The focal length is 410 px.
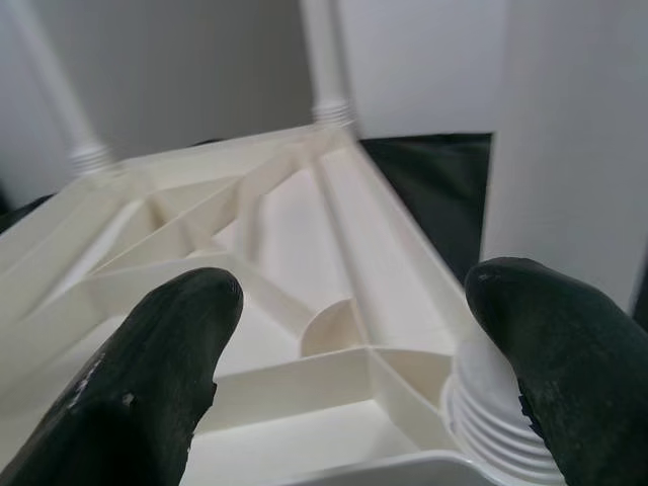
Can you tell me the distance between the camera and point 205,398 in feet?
0.266

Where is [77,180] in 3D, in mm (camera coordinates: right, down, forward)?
(-318, -75, 525)

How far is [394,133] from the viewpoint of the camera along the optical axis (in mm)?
499

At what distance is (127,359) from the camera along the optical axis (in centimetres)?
6.2

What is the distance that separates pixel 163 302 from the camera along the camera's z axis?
0.074m

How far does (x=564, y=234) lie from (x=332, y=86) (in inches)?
19.17

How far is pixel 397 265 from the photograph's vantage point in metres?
0.296

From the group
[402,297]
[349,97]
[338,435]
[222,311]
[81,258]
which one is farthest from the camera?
[349,97]

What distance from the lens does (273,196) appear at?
48.8 cm

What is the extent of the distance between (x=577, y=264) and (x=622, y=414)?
4.3 cm

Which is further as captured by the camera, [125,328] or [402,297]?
[402,297]

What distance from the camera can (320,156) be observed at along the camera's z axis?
0.566 metres

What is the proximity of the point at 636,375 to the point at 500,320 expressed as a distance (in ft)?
0.104

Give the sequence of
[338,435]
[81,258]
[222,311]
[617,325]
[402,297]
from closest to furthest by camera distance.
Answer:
1. [617,325]
2. [222,311]
3. [338,435]
4. [402,297]
5. [81,258]

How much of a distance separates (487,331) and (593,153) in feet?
0.144

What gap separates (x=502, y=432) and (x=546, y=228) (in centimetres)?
5.1

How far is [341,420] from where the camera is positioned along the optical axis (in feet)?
0.603

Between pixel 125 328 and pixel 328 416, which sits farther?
pixel 328 416

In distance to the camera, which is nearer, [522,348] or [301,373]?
[522,348]

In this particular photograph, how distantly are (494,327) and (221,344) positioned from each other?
2.40 inches

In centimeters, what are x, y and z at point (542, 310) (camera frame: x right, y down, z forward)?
(4.0, 1.3, 7.5)

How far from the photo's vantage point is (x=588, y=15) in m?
0.071

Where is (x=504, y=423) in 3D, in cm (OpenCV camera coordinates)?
(4.4, 4.5, 9.8)
